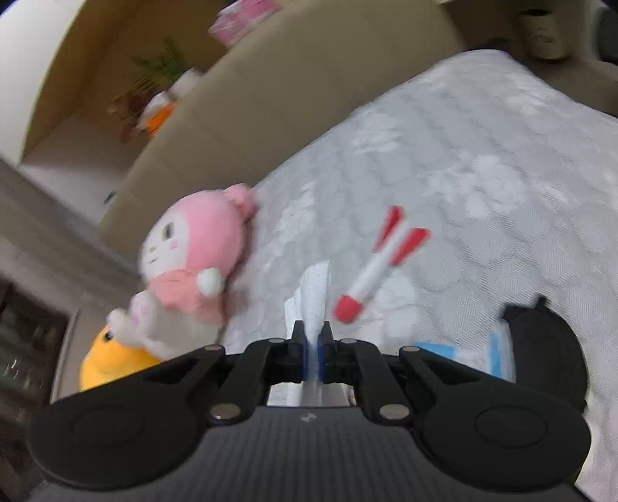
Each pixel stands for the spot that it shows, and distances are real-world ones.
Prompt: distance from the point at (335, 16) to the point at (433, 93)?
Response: 0.29 m

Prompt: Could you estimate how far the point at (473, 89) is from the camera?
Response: 0.43 m

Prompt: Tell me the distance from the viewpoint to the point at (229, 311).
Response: 0.59 m

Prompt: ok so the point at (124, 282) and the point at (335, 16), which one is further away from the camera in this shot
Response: The point at (124, 282)

